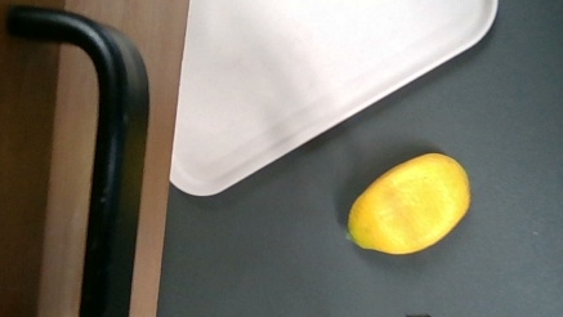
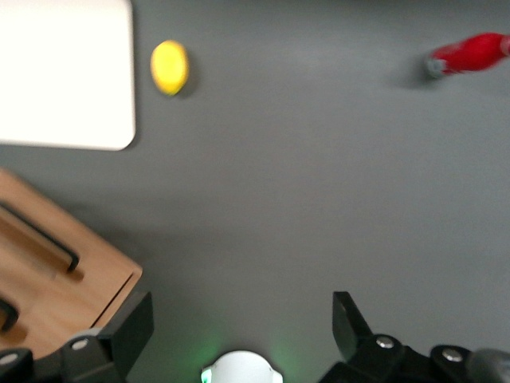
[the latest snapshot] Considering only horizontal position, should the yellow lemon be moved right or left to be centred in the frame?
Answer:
right
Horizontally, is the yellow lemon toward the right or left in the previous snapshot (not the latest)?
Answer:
right
